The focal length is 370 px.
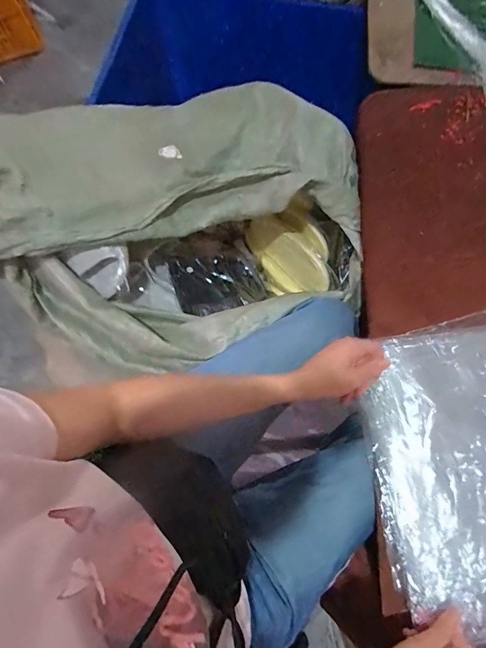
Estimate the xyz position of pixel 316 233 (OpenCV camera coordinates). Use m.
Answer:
(0.176, -0.197, 0.852)

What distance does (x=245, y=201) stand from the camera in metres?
0.705

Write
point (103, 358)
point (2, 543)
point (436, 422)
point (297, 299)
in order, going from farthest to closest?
1. point (103, 358)
2. point (297, 299)
3. point (436, 422)
4. point (2, 543)

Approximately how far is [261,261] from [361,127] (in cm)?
35.1

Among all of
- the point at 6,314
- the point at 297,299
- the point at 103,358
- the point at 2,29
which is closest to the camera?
the point at 297,299

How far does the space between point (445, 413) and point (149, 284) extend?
0.638 m

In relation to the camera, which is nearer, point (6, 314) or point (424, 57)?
point (424, 57)

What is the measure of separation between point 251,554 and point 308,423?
67.3cm

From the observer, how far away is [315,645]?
0.806 m

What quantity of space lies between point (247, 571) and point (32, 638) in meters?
0.332

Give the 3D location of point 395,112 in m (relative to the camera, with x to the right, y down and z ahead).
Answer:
(0.305, -0.404, 0.741)

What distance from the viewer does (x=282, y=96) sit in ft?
2.383

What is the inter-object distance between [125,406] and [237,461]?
215 millimetres

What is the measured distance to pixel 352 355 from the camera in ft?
1.525

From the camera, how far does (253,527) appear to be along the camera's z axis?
497mm

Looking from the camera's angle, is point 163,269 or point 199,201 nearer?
point 199,201

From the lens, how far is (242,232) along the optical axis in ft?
3.028

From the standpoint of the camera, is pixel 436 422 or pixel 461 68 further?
pixel 461 68

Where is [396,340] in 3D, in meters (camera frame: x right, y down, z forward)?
(0.244, 0.030, 0.547)

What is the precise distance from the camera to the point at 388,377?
1.695ft

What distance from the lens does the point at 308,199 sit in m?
0.835

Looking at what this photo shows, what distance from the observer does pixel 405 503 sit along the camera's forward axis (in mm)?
451

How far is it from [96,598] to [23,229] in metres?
0.563
